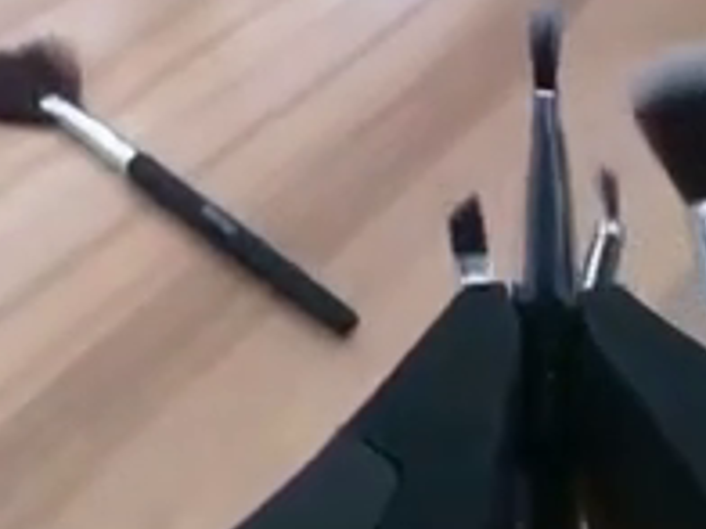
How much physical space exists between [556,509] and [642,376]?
0.064 feet

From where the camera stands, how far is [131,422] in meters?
0.267

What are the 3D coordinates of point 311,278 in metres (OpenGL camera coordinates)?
(-0.010, -0.003, -0.297)

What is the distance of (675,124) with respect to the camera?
0.194 meters

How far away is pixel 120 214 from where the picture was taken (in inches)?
12.53

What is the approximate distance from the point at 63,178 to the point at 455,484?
27.4 cm

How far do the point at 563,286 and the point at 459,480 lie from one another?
40mm

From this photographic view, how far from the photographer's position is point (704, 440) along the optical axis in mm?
74

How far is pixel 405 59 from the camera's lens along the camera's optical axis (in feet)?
1.259

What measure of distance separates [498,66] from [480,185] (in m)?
0.065

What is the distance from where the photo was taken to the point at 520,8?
16.28 inches

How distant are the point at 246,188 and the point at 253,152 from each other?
0.016 metres

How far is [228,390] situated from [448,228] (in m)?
0.081

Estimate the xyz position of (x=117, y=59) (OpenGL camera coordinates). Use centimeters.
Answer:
(-7.4, 6.6, -37.3)

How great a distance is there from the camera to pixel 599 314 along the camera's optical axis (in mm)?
98

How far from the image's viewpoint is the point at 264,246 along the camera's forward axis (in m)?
0.305

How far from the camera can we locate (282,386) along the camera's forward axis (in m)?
0.277

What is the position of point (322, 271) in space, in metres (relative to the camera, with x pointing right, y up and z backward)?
(-0.007, -0.001, -0.306)
